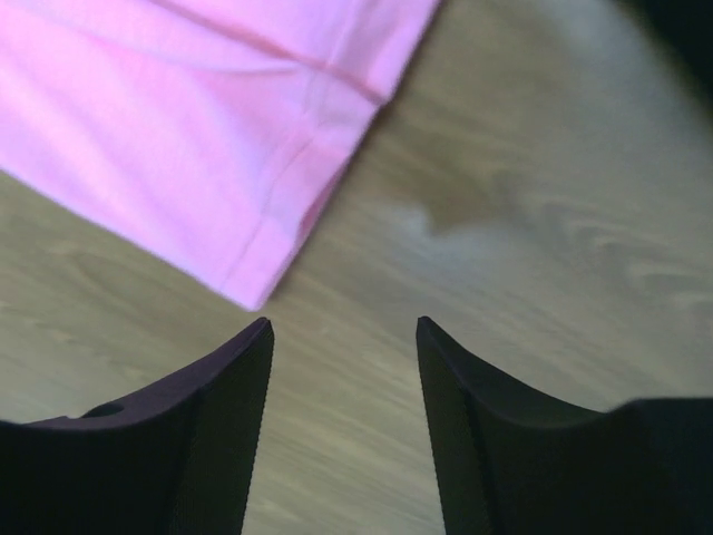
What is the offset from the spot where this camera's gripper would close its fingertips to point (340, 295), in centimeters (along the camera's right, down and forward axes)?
(-0.3, -0.8, 5.2)

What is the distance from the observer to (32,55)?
16.2 cm

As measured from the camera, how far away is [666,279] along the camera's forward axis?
0.17m

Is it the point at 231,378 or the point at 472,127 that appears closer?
the point at 231,378

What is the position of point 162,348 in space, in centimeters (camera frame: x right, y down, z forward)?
(-11.0, 4.3, 24.6)

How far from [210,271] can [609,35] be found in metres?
0.18

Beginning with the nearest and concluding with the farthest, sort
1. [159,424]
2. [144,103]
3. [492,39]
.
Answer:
[159,424], [492,39], [144,103]

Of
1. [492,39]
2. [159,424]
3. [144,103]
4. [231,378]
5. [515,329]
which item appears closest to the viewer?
[159,424]

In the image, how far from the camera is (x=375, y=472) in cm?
27.4

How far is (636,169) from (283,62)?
124mm

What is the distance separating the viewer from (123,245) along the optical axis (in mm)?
209

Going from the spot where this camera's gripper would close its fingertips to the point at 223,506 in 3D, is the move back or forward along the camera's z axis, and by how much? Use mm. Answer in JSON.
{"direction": "back", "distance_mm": 52}

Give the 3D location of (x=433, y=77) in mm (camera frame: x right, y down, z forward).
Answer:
(24, -63, 143)

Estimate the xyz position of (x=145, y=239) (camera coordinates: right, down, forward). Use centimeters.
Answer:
(-9.8, -1.5, 20.1)

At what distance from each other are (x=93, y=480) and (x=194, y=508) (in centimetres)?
3.2

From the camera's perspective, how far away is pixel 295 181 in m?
0.17

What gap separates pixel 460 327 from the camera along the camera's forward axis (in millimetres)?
198

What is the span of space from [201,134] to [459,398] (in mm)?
136

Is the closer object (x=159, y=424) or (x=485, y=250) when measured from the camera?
(x=159, y=424)

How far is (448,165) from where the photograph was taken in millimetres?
158

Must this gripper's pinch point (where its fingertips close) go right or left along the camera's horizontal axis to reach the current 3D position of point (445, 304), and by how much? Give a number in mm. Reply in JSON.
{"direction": "right", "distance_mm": 43}

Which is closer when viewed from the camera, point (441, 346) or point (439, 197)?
point (441, 346)

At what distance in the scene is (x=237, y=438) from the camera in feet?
0.35

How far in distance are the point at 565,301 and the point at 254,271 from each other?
13.4 cm

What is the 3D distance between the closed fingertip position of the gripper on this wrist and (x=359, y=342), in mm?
68

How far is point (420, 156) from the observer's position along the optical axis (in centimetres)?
15.8

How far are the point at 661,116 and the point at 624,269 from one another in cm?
5.7
